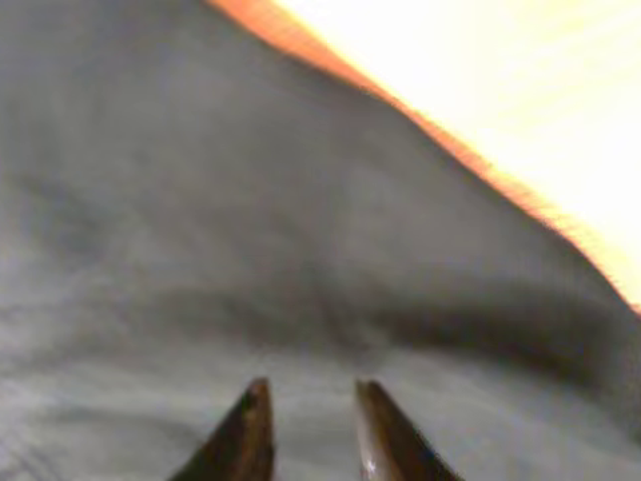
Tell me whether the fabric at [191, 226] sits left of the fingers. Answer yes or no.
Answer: yes
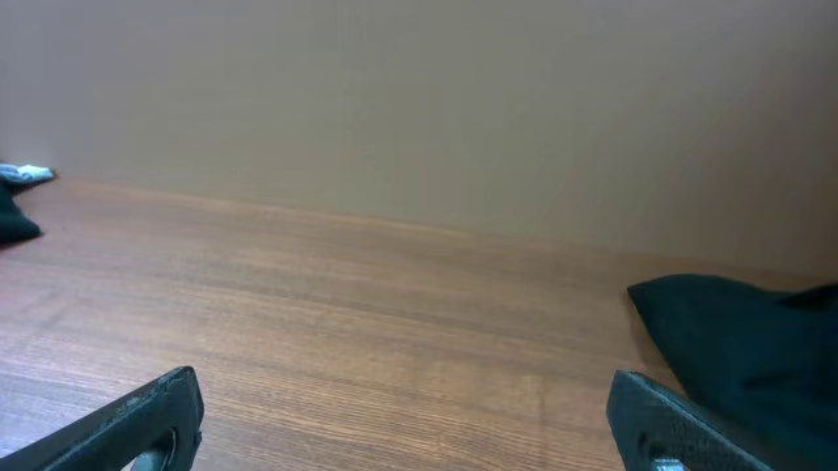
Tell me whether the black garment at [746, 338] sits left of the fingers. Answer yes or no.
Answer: no
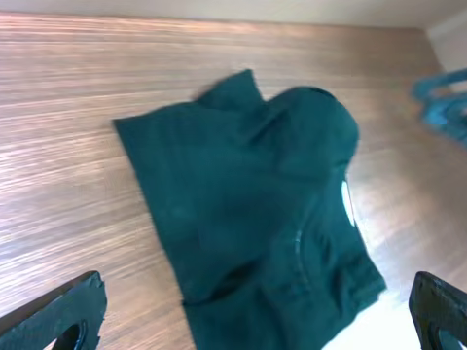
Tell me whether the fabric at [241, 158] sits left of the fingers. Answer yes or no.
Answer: yes
